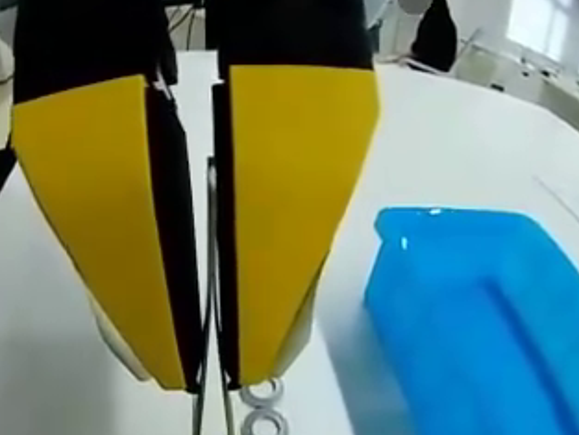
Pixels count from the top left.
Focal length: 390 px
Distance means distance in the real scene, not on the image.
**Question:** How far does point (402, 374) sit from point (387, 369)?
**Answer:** 0.012 metres

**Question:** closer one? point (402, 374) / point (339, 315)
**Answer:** point (402, 374)

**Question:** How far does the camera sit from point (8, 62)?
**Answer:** 3.088 metres

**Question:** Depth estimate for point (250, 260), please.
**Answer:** 0.052 metres

